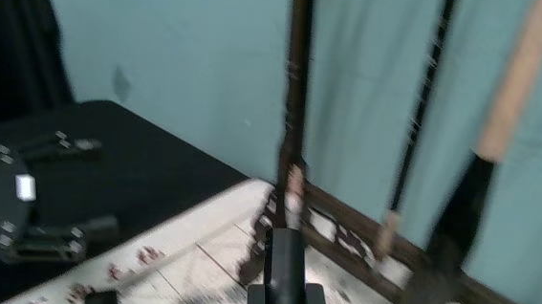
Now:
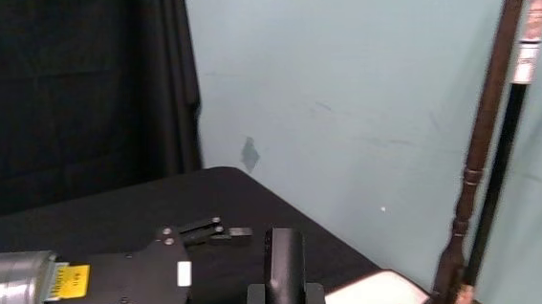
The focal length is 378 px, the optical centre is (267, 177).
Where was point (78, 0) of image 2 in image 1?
out of view
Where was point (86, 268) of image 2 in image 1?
out of view
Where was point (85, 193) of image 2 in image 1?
out of view
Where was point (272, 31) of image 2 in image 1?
out of view
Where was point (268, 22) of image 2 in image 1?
out of view
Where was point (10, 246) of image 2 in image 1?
out of view
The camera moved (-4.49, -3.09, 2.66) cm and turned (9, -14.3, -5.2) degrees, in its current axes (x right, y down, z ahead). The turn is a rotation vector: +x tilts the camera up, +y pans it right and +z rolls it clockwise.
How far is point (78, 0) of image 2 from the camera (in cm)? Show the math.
Same point in image 1: out of view, so can't triangulate
Depth ≈ 72.2 cm
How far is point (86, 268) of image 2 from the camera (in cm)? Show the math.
Same point in image 1: out of view, so can't triangulate
Depth ≈ 27.0 cm
